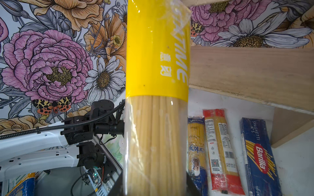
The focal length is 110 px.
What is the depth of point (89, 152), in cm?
45.4
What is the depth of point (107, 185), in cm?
6.7
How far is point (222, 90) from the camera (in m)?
0.31
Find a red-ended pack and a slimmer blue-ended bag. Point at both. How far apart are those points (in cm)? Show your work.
Red-ended pack: at (219, 145), depth ≈ 40.3 cm
Slimmer blue-ended bag: at (195, 149), depth ≈ 42.0 cm
Gap across the image ≈ 8.3 cm
Depth gap = 42.0 − 40.3 = 1.7 cm
Distance = √(gap across the image² + depth gap²) = √(8.3² + 1.7²) = 8.5 cm
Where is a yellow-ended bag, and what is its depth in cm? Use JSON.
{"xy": [156, 68], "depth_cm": 7.2}
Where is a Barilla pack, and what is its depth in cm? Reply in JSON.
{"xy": [260, 163], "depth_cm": 33.4}
